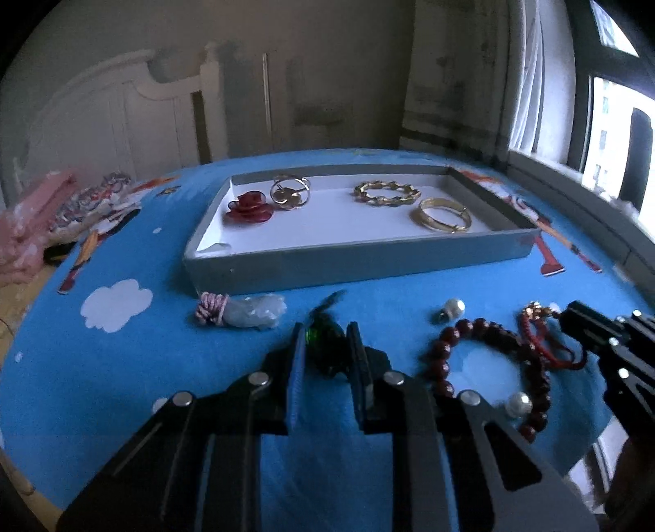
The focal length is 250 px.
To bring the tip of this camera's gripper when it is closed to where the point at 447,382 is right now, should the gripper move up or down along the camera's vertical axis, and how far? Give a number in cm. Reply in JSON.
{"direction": "down", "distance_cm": 1.9}

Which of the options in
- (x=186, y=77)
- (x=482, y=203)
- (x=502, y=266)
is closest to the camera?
(x=502, y=266)

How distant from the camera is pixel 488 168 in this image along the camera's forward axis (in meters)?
0.478

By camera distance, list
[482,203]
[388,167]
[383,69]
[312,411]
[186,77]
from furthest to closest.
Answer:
[383,69] > [186,77] > [388,167] > [482,203] > [312,411]

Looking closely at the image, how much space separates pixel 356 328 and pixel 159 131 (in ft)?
3.515

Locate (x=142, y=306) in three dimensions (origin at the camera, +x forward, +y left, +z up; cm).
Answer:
(15.0, 13.7, -2.7)

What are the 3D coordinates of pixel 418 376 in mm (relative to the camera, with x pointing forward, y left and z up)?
(113, -46, -54)

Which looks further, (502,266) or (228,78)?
(228,78)

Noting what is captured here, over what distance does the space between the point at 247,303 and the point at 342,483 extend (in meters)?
0.105

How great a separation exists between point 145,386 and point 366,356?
0.120m

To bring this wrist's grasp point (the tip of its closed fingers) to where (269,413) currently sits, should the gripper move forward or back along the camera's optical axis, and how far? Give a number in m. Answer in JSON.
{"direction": "back", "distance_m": 0.065}

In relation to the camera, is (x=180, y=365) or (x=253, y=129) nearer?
(x=180, y=365)

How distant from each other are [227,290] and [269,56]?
95.5cm

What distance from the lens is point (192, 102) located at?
0.691 metres

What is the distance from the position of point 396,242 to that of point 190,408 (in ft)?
0.452

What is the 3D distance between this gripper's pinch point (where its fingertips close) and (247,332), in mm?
46

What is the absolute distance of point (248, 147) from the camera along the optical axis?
86.2cm

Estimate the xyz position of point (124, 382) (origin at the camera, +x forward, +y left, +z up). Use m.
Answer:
(0.101, 0.119, -0.066)

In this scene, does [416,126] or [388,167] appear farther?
[416,126]

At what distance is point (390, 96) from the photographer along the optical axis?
0.810 m

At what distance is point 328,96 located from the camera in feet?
2.611

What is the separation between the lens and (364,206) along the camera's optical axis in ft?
0.850

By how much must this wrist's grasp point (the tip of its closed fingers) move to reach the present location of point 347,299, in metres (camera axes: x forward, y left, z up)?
(0.026, -0.013, 0.016)

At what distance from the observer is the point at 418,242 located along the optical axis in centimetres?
15.4

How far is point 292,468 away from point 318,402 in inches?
1.36

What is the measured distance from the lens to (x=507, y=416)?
3.35 inches

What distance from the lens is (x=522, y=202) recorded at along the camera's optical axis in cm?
31.4
